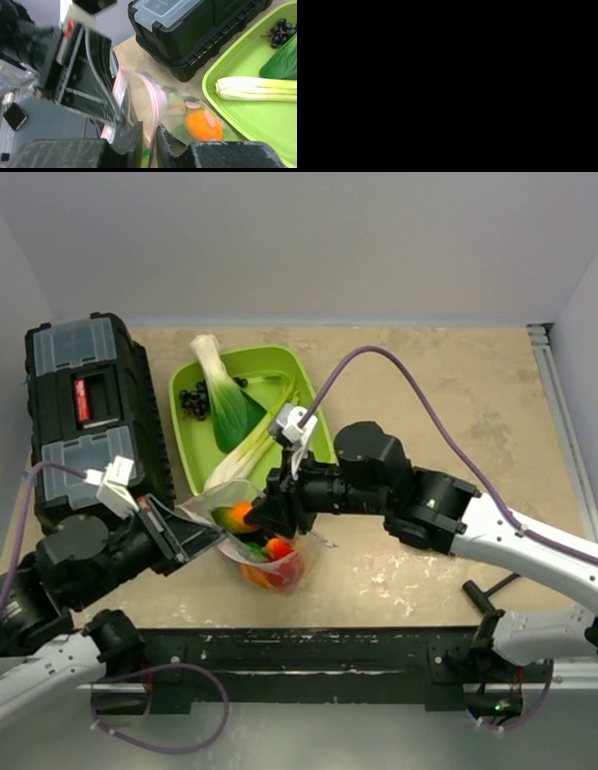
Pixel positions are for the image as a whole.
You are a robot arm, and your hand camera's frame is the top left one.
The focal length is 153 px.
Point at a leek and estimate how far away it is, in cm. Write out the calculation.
Location: (252, 89)
Opposite edges: (255, 100), (256, 77)
Apparent size = sqrt((256 - 255)**2 + (100 - 77)**2) = 23 px
True size ~ 5.5 cm
Depth = focal length * true size / apparent size = 153 * 5.5 / 23 = 36.6 cm
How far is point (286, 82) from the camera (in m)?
0.335
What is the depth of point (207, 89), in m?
0.362
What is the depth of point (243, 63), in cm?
41.7
